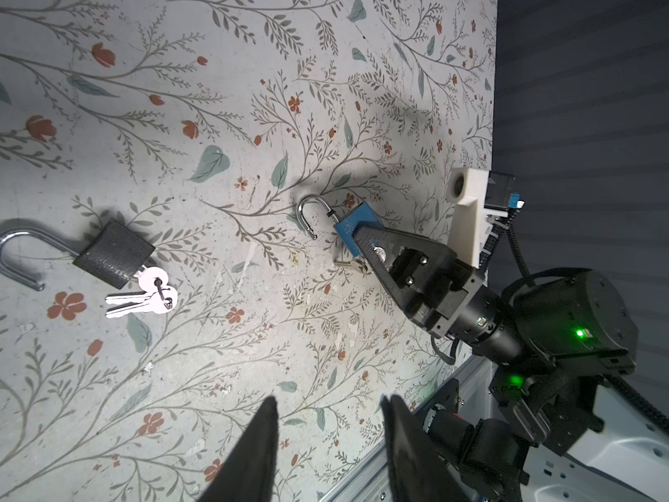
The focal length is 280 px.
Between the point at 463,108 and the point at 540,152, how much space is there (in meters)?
0.215

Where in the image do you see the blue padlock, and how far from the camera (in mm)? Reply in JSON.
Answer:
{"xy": [353, 226], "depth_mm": 275}

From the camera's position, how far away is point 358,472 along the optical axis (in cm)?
36.8

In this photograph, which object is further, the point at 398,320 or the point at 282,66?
the point at 398,320

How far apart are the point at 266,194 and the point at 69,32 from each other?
14.3 centimetres

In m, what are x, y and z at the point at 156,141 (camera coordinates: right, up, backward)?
(-0.120, 0.069, -0.187)

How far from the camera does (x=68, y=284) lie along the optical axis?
16.4 centimetres

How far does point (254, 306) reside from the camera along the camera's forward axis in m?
0.246

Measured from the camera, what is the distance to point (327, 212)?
0.293 m

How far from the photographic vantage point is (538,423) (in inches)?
9.96

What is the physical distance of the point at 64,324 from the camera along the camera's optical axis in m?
0.164

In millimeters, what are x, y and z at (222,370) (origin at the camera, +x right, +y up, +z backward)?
(-93, -92, -232)

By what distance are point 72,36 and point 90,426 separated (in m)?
0.218

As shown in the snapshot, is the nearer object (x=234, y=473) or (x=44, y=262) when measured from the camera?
(x=234, y=473)

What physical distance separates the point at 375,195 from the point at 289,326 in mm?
175

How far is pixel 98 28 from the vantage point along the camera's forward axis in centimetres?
16.2

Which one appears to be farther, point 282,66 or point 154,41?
point 282,66

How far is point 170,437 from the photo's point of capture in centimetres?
20.9
